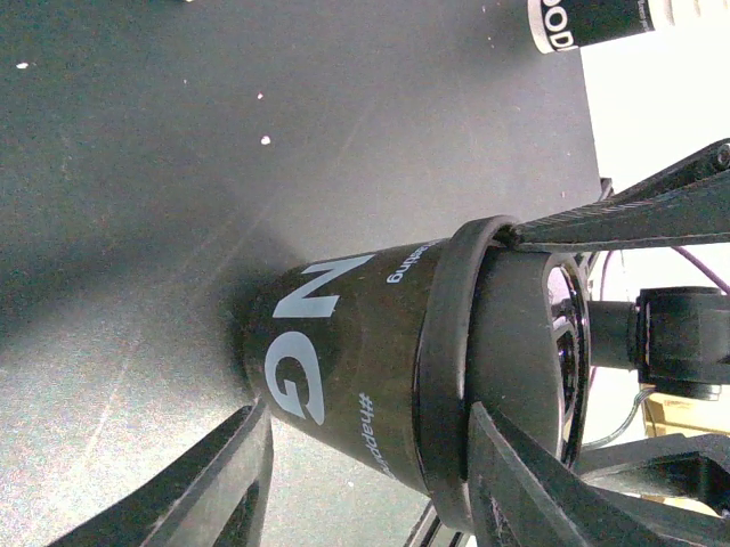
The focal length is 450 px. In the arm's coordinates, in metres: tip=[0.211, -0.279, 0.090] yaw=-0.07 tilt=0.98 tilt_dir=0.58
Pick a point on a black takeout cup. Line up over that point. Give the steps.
Black takeout cup: at (343, 377)
Spot straight below the gripper: (177, 386)
Gap right in the picture ≈ 0.013 m
Gap up in the picture ≈ 0.008 m
Picture right, in the arm's axes = (cos(yaw), sin(yaw)) = (cos(-0.07), sin(-0.07)) = (0.998, -0.070)
Picture up, in the arm's axes = (-sin(yaw), cos(yaw)) = (0.070, 0.998)
Move = gap right · picture right + gap up · picture up = 0.013 · (0.998, -0.070) + 0.008 · (0.070, 0.998) = (0.014, 0.007) m
Target = tip + move = (0.211, -0.279) + (0.014, 0.007) = (0.225, -0.272) m
Distance to move = √(0.014² + 0.007²) = 0.016 m
Lined up before moving (within 0.02 m)? 0.016 < 0.02, so yes
